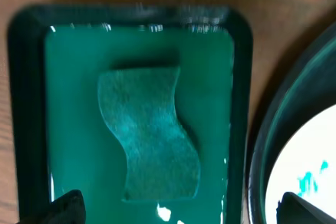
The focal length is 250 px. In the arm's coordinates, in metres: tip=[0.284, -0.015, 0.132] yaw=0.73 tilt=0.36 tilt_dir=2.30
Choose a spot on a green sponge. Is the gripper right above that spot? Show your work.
Green sponge: at (150, 134)
Going straight down, the gripper lands at: (180, 141)
Error right in the picture ≈ -0.025 m
Error up in the picture ≈ 0.006 m
Picture right, in the arm's axes = (cos(yaw), sin(yaw)) = (cos(0.73), sin(0.73)) = (0.745, 0.667)
Picture up, in the arm's axes = (-sin(yaw), cos(yaw)) = (-0.667, 0.745)
Move = error right × picture right + error up × picture up = -0.025 × (0.745, 0.667) + 0.006 × (-0.667, 0.745) = (-0.023, -0.012) m
Target = tip + move = (0.284, -0.015) + (-0.023, -0.012) = (0.261, -0.027) m
Distance to move = √((-0.023)² + (-0.012)²) = 0.026 m
Lined up (within 0.02 m)? 0.026 ≥ 0.02, so no
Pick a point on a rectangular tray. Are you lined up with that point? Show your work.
Rectangular tray: at (30, 116)
Going straight down, the gripper lands at: (180, 141)
Error right in the picture ≈ -0.134 m
Error up in the picture ≈ 0.020 m
Picture right, in the arm's axes = (cos(yaw), sin(yaw)) = (cos(0.73), sin(0.73)) = (0.745, 0.667)
Picture up, in the arm's axes = (-sin(yaw), cos(yaw)) = (-0.667, 0.745)
Move = error right × picture right + error up × picture up = -0.134 × (0.745, 0.667) + 0.020 × (-0.667, 0.745) = (-0.113, -0.074) m
Target = tip + move = (0.284, -0.015) + (-0.113, -0.074) = (0.171, -0.089) m
Distance to move = √((-0.113)² + (-0.074)²) = 0.135 m
Lined up (within 0.02 m)? 0.135 ≥ 0.02, so no
